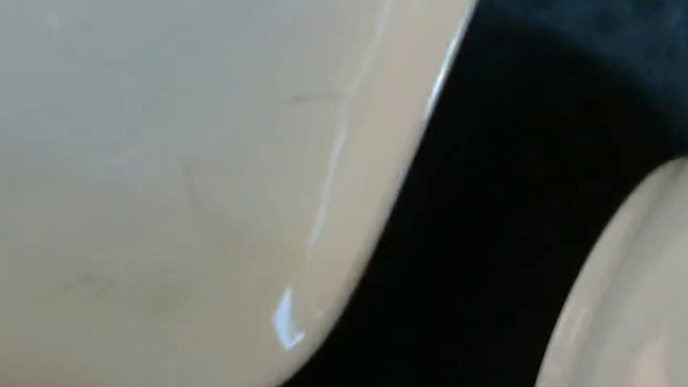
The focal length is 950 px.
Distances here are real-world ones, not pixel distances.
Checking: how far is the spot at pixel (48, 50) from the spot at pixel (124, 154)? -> 24mm
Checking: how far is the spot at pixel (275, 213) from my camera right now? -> 187mm
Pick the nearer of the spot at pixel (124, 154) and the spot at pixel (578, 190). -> The spot at pixel (124, 154)
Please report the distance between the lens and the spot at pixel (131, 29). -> 178mm
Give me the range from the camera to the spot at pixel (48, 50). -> 175mm
